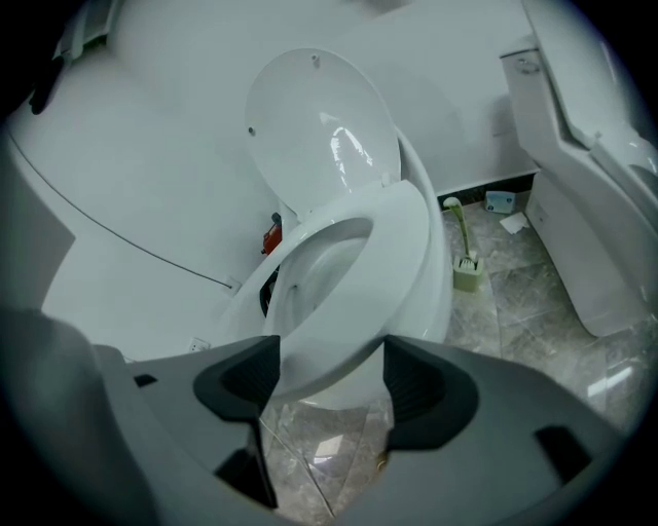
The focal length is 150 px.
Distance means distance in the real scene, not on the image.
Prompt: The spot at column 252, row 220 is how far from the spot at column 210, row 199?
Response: 26.6 cm

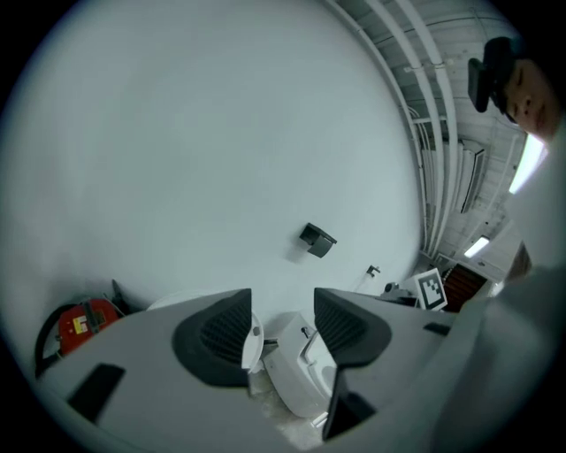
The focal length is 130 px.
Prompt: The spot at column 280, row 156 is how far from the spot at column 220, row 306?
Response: 55.9 cm

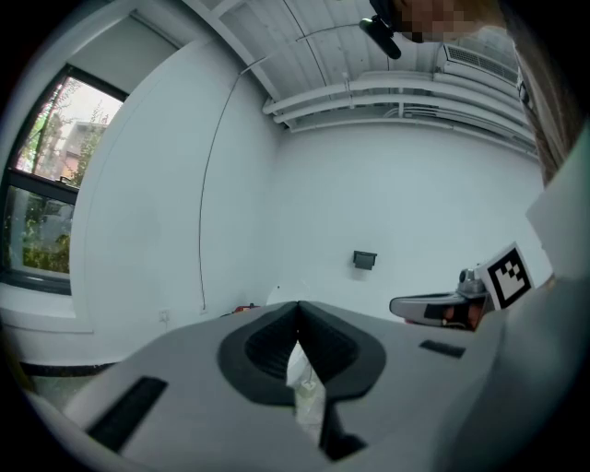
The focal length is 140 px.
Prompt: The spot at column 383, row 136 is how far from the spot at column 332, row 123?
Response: 58.2 cm

